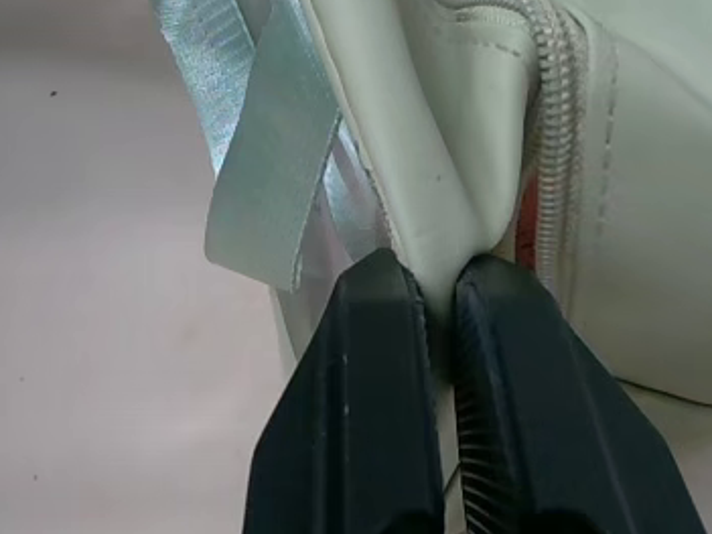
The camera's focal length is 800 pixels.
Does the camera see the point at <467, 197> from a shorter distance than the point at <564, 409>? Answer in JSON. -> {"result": false}
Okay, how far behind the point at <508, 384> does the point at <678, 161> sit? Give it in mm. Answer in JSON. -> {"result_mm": 38}
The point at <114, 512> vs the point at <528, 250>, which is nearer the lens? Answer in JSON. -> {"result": "point at <528, 250>"}
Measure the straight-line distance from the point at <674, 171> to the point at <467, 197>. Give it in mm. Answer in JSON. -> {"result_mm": 36}
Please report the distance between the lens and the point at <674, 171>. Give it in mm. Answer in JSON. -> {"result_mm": 108}
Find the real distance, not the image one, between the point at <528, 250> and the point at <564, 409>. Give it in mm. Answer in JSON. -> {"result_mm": 39}
